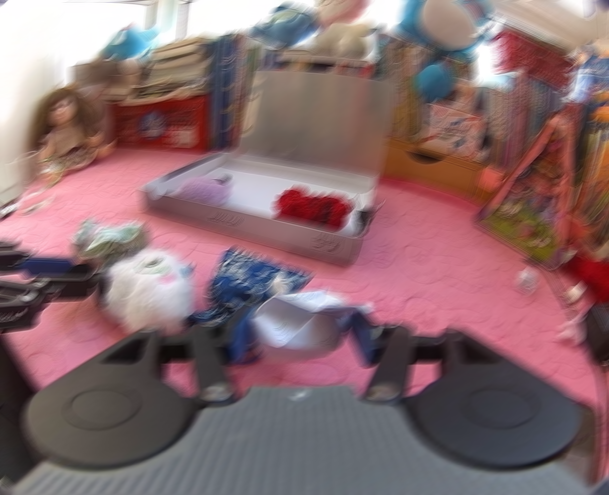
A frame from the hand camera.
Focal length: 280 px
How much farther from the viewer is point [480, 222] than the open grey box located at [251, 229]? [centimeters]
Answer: Approximately 11.0 cm.
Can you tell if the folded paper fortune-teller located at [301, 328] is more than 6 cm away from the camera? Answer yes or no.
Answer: Yes.
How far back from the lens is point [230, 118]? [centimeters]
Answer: Estimated at 60.3 cm.
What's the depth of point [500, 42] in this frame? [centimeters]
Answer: It's about 39.5 cm away.
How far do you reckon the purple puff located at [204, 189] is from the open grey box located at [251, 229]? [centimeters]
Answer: Somewhere around 9.9 cm.
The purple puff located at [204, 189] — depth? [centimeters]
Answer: Somewhere near 35.4 cm.
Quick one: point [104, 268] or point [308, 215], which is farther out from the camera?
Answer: The farther one is point [308, 215].
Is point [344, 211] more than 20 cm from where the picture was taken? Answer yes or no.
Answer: Yes.
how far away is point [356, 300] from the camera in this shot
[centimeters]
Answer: 25.5 cm from the camera.
